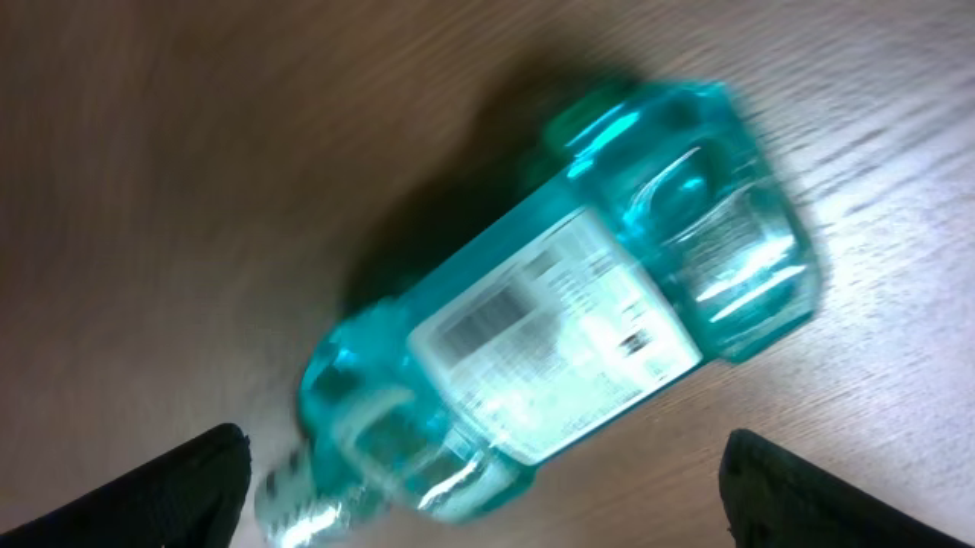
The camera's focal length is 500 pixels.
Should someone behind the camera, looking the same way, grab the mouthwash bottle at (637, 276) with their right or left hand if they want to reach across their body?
left
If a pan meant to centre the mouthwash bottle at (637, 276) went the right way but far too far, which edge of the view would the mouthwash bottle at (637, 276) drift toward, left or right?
left
